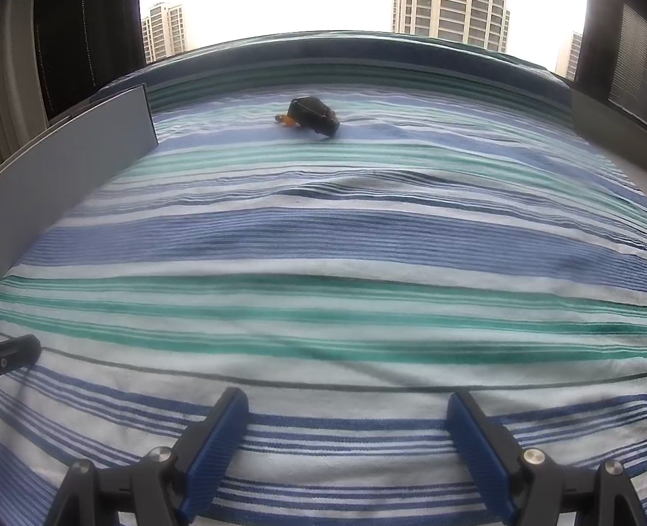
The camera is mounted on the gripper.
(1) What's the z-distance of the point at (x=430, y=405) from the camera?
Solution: approx. 4.2 inches
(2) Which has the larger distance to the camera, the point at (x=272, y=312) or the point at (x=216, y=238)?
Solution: the point at (x=216, y=238)
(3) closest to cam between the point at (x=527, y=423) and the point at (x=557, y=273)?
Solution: the point at (x=527, y=423)
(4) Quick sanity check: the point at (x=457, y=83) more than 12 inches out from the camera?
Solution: yep
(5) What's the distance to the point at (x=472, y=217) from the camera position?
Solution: approx. 7.9 inches
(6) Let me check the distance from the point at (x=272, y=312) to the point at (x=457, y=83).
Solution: approx. 25.2 inches
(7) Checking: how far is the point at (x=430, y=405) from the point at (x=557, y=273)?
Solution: approx. 5.2 inches
